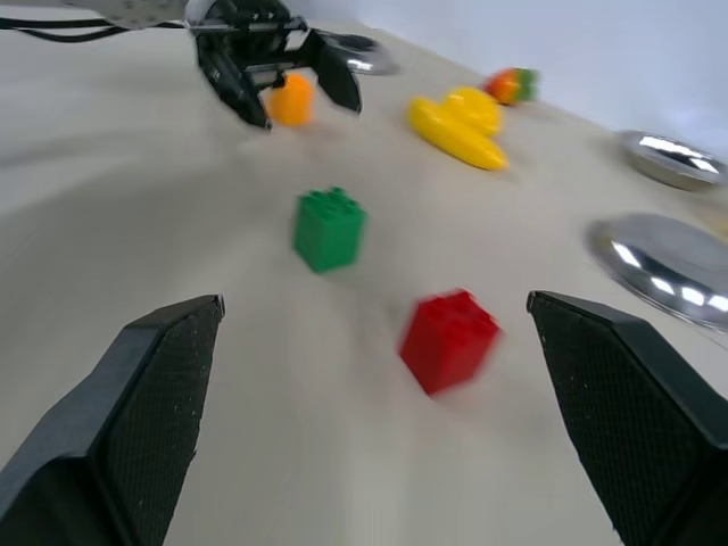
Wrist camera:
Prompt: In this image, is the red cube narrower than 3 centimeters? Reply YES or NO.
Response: NO

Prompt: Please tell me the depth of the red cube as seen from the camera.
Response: Roughly 19.8 centimeters from the viewpoint.

